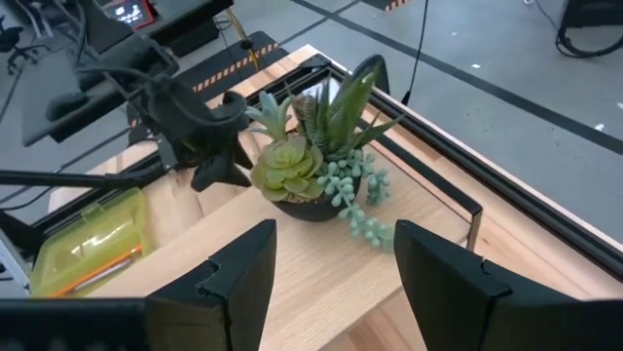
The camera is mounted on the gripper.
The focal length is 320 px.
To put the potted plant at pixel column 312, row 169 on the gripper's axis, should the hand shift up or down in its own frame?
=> down
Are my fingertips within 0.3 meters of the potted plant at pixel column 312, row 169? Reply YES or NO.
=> YES
